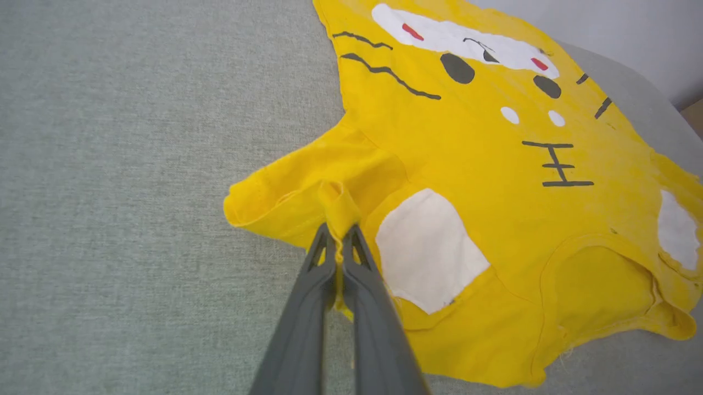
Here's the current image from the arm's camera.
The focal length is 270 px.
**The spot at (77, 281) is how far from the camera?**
From where the picture was taken, the spot at (77, 281) is about 4.6 inches away.

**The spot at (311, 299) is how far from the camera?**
From where the picture was taken, the spot at (311, 299) is about 2.7 inches away.

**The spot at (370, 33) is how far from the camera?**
From where the picture was taken, the spot at (370, 33) is about 9.0 inches away.

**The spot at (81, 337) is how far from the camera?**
From where the picture was taken, the spot at (81, 337) is about 4.3 inches away.

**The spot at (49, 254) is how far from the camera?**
From where the picture was taken, the spot at (49, 254) is about 4.6 inches away.

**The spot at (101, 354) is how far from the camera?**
From where the picture was taken, the spot at (101, 354) is about 4.3 inches away.

